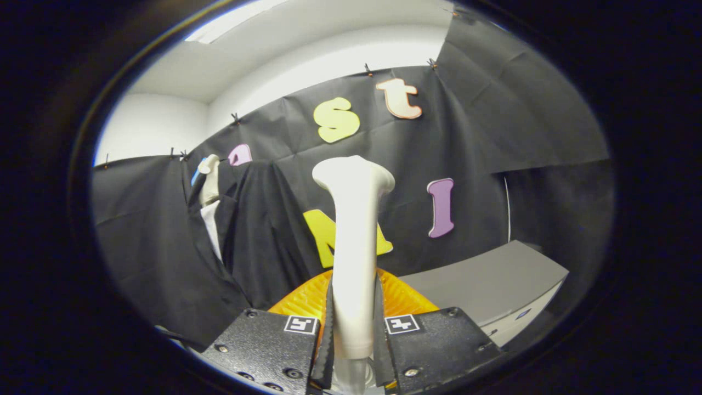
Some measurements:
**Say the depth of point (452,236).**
approx. 70.4 centimetres

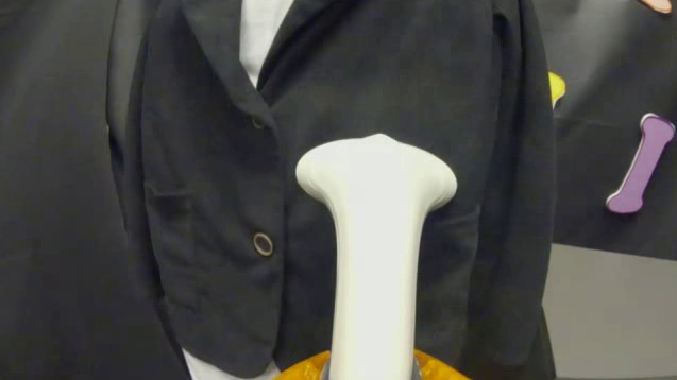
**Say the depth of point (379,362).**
approx. 10.5 centimetres

